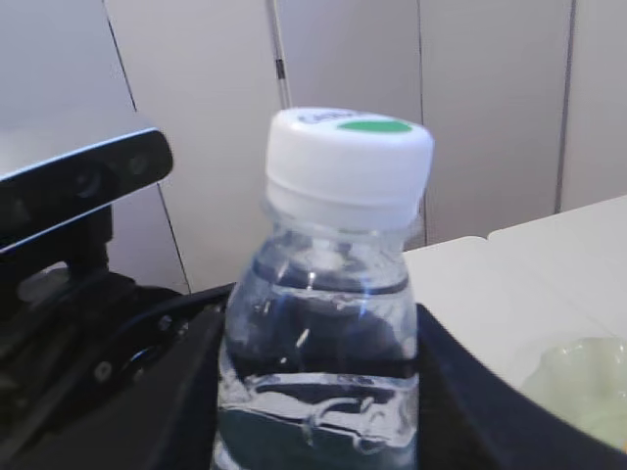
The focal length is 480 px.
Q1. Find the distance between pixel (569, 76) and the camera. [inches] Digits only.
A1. 56.7

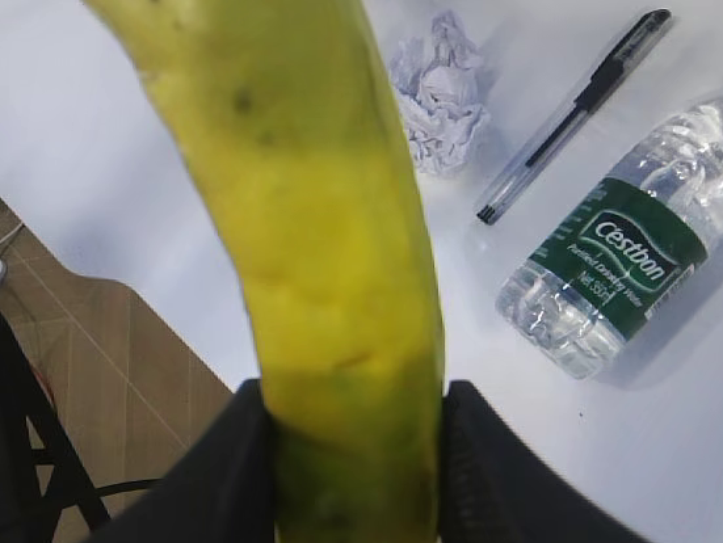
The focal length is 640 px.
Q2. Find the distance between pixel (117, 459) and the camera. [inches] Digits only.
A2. 49.1

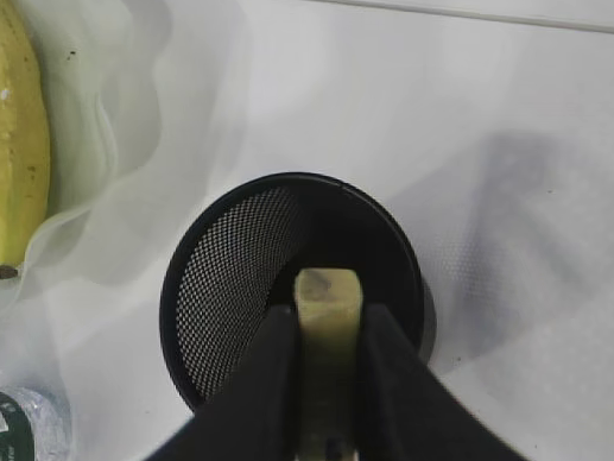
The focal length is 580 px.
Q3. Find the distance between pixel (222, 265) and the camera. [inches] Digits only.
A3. 8.6

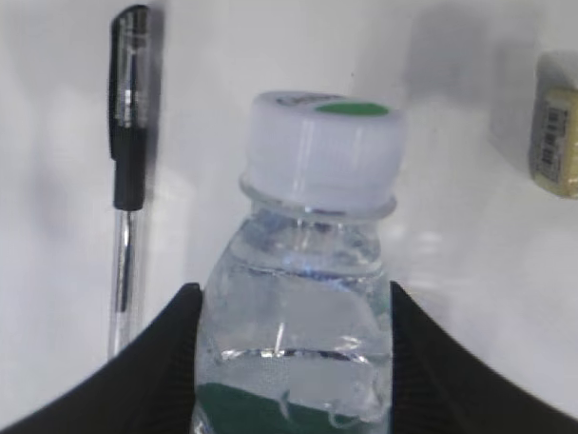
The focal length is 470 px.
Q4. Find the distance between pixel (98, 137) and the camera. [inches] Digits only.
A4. 6.7

